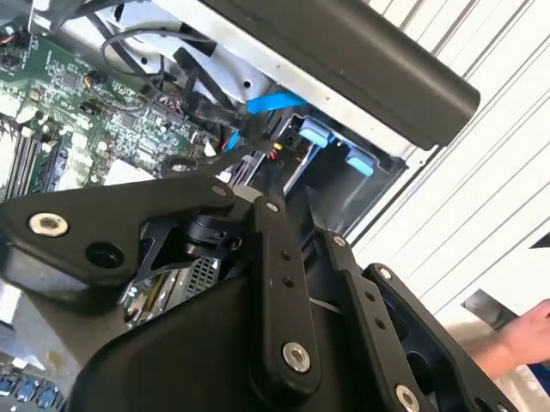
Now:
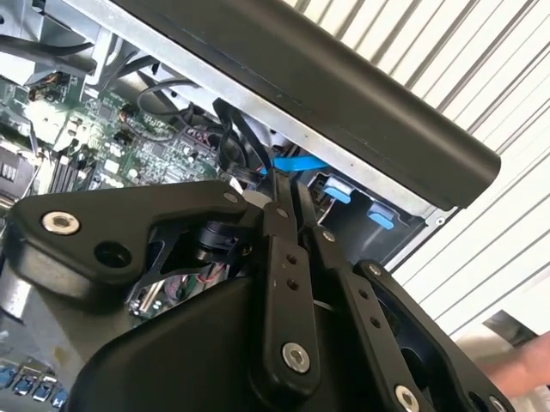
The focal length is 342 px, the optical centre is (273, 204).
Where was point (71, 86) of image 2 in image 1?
[32, 50]
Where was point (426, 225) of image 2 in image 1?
[407, 167]
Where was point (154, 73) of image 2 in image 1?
[117, 19]
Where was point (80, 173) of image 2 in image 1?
[44, 146]
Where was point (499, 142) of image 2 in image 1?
hidden
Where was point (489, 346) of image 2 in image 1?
[472, 330]
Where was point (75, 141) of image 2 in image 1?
[39, 113]
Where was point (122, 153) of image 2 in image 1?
[90, 125]
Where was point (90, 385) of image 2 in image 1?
on the gripper
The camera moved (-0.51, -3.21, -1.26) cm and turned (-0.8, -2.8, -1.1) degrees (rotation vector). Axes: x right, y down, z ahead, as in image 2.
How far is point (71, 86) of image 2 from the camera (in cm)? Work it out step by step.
Match in image 1: (32, 50)
Lens distortion: small
Without the rotation = (32, 50) rotated by (0.8, 2.8, 1.1) degrees = (58, 45)
Shift in y = 45 - 86 = -41 px
Pixels from centre = 45 - 204 = -159 px
Depth = (focal length * move down - pixels from centre * move ahead) / shift = (342 * (-3.21) - (-159) * (-1.26)) / (-41) = (-1097.82 - 200.34) / (-41) = -1298.16 / (-41) = 31.7 cm
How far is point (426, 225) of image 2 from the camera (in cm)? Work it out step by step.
Match in image 1: (407, 167)
Lens distortion: small
Without the rotation = (407, 167) rotated by (0.8, 2.8, 1.1) degrees = (428, 164)
Shift in y = 164 - 225 = -61 px
Pixels from centre = 164 - 204 = -40 px
Depth = (focal length * move down - pixels from centre * move ahead) / shift = (342 * (-3.21) - (-40) * (-1.26)) / (-61) = (-1097.82 - 50.4) / (-61) = -1148.22 / (-61) = 18.8 cm
